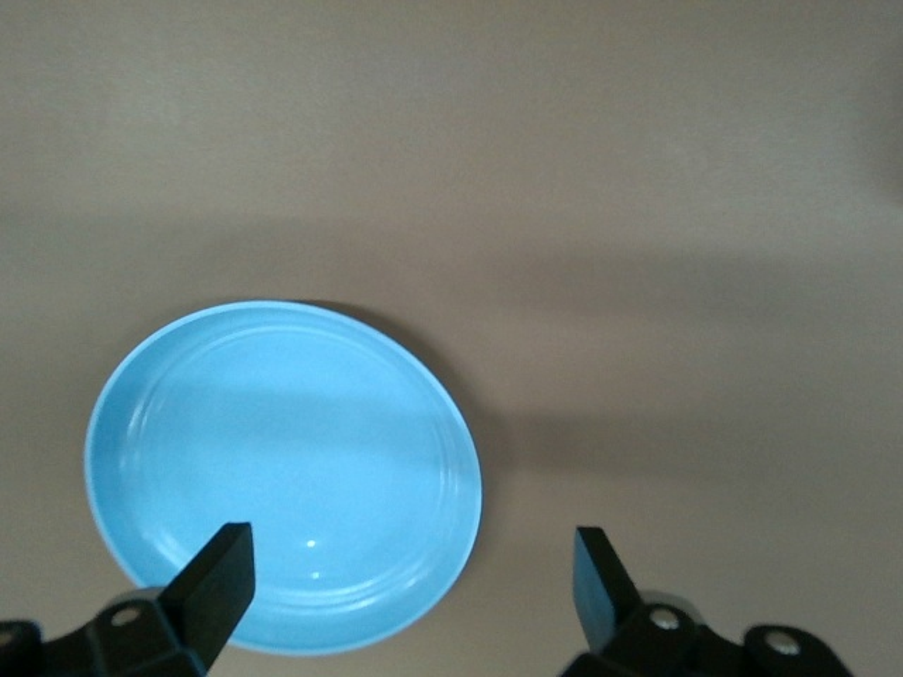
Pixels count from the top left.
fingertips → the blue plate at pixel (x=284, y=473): 15.3 cm
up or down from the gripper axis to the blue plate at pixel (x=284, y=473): down
